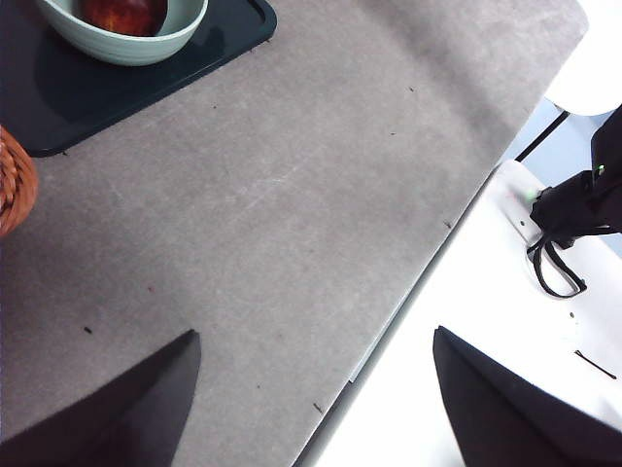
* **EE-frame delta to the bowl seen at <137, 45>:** Left by 122 mm, up by 85 mm, forward by 218 mm
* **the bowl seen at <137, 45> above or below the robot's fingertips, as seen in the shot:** Above
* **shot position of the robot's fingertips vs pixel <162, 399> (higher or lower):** Higher
